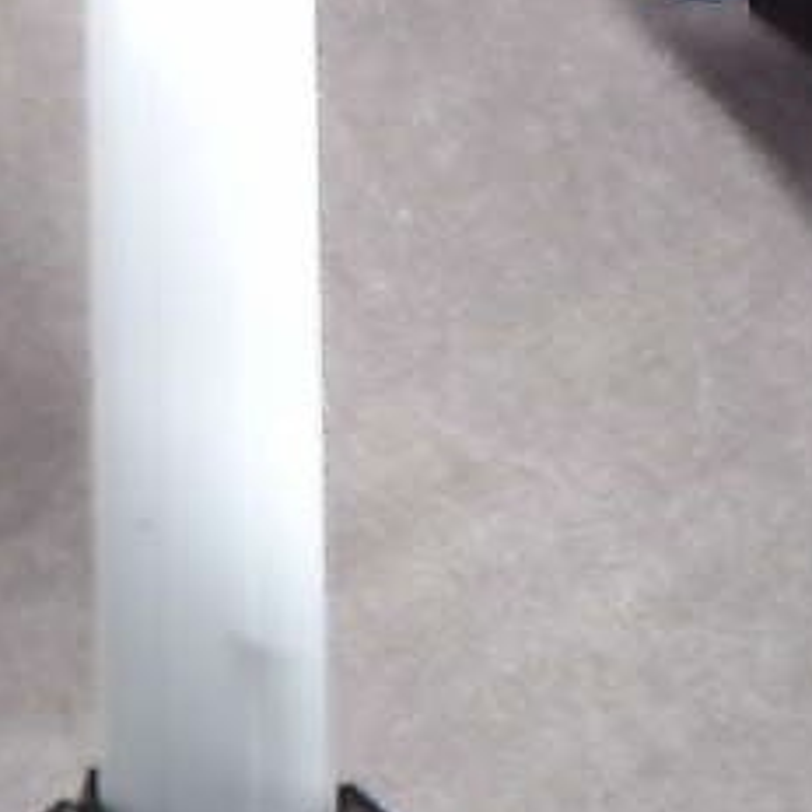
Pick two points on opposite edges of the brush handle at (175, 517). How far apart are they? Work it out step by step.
Physical size: about 1.8 cm
Edge pixels: (91, 519), (325, 515)
Apparent size = sqrt((325 - 91)^2 + (519 - 515)^2) = 234 px
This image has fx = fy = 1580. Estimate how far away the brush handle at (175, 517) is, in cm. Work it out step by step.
Distance = focal length * physical size / apparent size = 1580 * 1.8 / 234 = 12.2 cm
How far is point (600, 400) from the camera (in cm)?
36.0
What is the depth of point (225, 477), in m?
0.12
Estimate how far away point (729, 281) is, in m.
0.37
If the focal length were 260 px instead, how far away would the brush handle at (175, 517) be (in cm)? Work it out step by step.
Distance = focal length * physical size / apparent size = 260 * 1.8 / 234 = 2.0 cm
